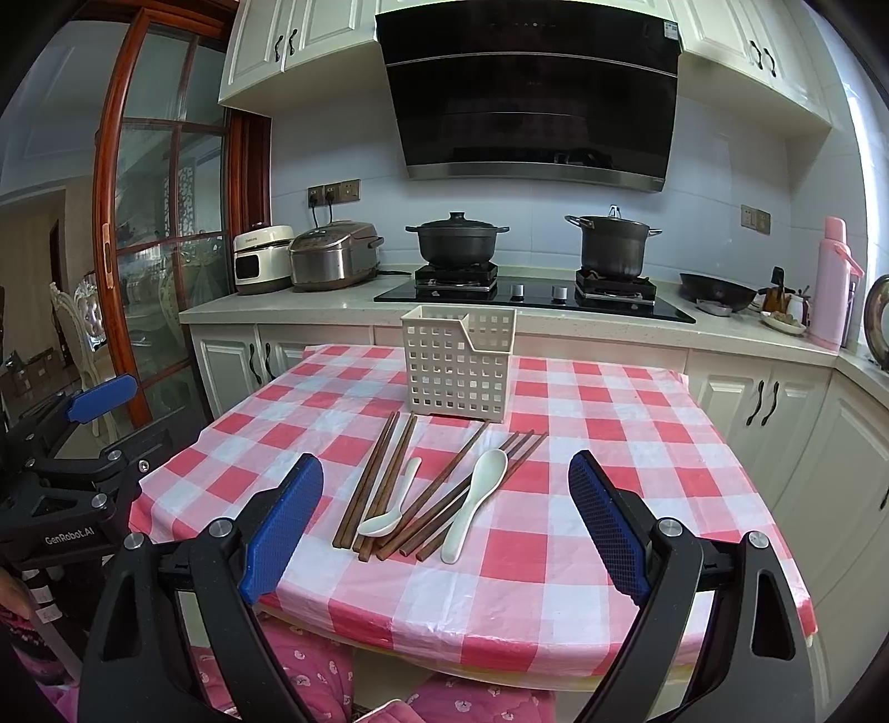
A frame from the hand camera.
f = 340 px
(1) Would the white perforated utensil basket go between two walls 20 cm apart? (yes/no)
Solution: Yes
(2) depth from camera for the white spoon at (x=489, y=470)
Report lengths in centimeters. Number only.
Solution: 35.6
(3) How much distance separates the camera from the white perforated utensil basket? Report lengths in centimeters. Number only.
Solution: 45.0
